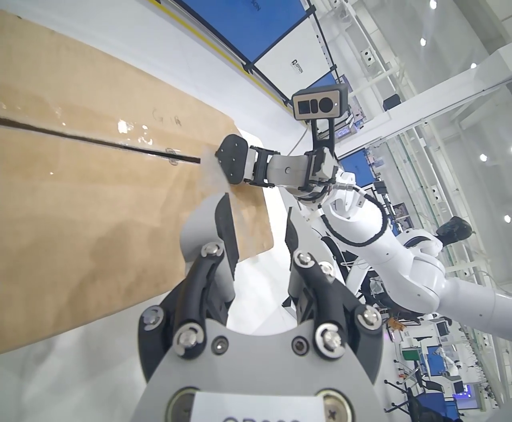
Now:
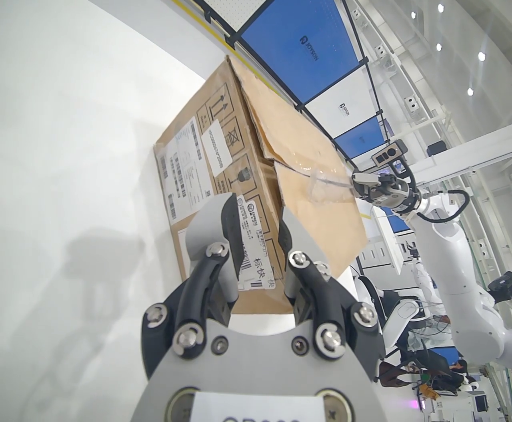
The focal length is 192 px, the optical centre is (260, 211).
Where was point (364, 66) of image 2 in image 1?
[311, 16]
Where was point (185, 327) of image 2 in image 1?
on the gripper
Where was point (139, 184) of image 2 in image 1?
out of view
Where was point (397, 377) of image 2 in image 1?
hidden
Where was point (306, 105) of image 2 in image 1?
[255, 64]
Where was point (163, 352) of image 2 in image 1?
on the gripper
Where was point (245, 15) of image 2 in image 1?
out of view
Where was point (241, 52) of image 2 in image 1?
[170, 4]
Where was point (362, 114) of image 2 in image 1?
[316, 70]
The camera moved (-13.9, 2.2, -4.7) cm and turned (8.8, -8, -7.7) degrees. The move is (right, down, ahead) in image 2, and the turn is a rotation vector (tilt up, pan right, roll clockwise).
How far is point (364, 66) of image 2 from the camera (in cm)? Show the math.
Match in image 1: (311, 16)
Lens distortion: too large to triangulate
Depth by eye ≈ 251.8 cm
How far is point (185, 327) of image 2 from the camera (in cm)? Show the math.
Match in image 1: it moves with the camera, so can't triangulate
Depth by eye ≈ 6.0 cm
